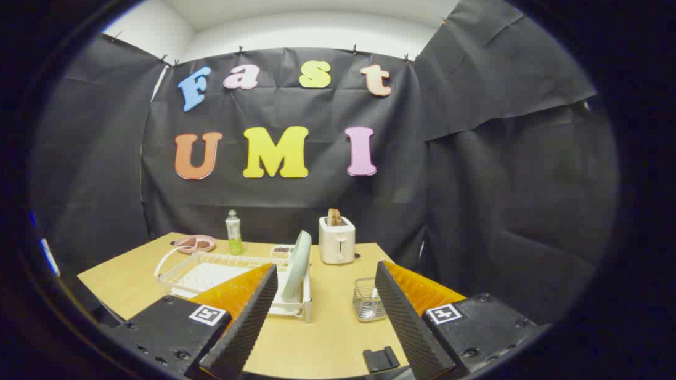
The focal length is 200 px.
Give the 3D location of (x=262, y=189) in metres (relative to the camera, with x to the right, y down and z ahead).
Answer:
(-0.385, -0.003, 0.970)

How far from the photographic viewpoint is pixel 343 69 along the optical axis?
3.377ft

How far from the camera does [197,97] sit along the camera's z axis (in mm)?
850

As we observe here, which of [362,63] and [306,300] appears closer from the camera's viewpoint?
[306,300]

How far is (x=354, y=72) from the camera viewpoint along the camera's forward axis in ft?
3.429

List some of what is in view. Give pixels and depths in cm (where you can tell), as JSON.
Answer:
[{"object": "pink dish", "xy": [195, 244], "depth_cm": 69.8}, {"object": "green bottle", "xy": [233, 233], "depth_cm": 70.8}, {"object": "pale green plate", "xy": [297, 265]}, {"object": "small black block", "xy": [381, 359]}, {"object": "white toaster", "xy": [337, 240], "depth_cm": 68.8}, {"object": "white dish rack", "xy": [217, 273], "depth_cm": 49.0}]

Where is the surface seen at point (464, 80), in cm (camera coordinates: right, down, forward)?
(58.8, -56.3, 61.8)

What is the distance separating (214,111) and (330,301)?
46.85 inches

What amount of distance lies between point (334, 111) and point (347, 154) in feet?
0.970

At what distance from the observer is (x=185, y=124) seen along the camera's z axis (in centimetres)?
85.0

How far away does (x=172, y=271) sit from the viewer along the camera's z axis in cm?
37.7

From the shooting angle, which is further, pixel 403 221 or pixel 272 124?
pixel 403 221

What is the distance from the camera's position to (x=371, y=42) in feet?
3.455

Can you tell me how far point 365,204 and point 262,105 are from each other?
0.853 metres

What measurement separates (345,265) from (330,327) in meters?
0.358

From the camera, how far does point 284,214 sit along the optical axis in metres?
0.990

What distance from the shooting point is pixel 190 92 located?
83.3 cm

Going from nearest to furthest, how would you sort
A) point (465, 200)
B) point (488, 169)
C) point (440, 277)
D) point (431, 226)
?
point (488, 169), point (465, 200), point (440, 277), point (431, 226)
